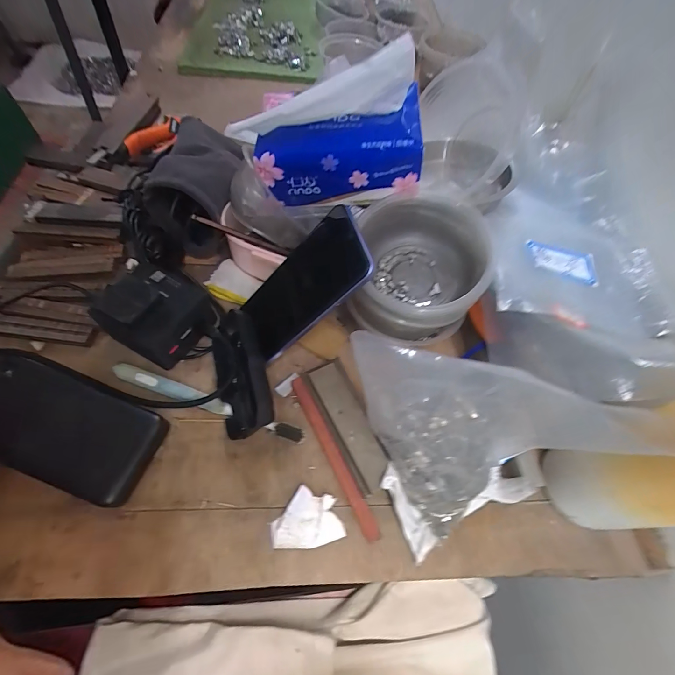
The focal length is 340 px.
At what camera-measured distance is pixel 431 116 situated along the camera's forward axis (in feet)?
1.25

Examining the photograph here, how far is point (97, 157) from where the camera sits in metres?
0.43

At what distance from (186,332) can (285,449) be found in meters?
0.14

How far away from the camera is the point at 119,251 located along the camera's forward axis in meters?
0.37

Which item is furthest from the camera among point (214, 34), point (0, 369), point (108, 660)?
point (214, 34)

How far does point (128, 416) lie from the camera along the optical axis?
0.28 metres

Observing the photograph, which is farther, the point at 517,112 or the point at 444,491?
the point at 517,112

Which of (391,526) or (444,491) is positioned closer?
(444,491)

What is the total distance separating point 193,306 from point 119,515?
17.5 cm

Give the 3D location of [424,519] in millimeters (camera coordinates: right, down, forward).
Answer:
(70, 147, 275)

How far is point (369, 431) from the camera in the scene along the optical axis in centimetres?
28.1

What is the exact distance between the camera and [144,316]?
28.0 centimetres

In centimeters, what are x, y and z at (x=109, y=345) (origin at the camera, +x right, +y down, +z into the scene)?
(-22.2, 0.8, 33.2)

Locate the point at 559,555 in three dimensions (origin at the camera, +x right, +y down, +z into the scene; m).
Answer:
(0.179, 0.176, 0.275)

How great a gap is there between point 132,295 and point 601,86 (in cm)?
46.4

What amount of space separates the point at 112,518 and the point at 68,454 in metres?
0.06

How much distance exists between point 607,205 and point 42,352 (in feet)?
1.81

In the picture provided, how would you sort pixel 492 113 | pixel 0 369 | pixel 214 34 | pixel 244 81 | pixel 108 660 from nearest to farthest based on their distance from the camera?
pixel 108 660
pixel 0 369
pixel 492 113
pixel 244 81
pixel 214 34

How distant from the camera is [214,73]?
0.59 meters

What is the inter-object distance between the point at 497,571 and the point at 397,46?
1.246ft

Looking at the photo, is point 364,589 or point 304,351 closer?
point 364,589

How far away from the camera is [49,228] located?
36.9cm

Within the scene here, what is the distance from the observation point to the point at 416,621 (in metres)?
0.27
